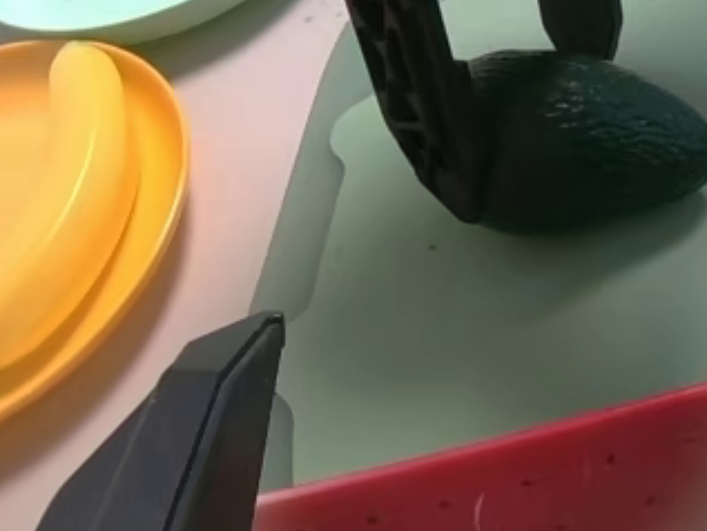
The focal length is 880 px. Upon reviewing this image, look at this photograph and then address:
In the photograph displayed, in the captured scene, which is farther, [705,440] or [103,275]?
[103,275]

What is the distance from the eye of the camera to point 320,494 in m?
0.170

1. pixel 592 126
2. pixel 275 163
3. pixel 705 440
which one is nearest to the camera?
pixel 705 440

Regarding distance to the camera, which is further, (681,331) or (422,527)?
(681,331)

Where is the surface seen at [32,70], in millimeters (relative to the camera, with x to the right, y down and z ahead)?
(-135, -82, 397)

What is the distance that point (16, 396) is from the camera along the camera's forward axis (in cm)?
28.9

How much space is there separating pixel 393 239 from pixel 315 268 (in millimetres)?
29

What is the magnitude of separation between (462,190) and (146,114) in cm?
14.8

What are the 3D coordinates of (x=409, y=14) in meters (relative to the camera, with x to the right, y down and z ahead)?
(0.015, -0.064, 0.228)

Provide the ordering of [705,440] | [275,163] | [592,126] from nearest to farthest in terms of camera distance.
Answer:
[705,440] → [592,126] → [275,163]

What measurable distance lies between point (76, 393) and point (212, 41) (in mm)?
168

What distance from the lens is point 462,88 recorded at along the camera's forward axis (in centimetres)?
24.5

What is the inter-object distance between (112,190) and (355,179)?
0.277ft

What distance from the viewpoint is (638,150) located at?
0.250m

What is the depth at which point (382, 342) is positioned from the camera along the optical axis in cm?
28.2

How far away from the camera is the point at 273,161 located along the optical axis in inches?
13.49

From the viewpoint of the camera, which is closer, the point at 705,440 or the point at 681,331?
the point at 705,440

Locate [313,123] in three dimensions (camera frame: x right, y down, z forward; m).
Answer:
(-0.015, -0.054, 0.348)

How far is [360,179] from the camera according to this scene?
0.325 m

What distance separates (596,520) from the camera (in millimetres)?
166

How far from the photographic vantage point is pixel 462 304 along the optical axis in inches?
11.04

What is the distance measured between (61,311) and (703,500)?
0.216m

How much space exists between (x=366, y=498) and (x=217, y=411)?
0.078 m
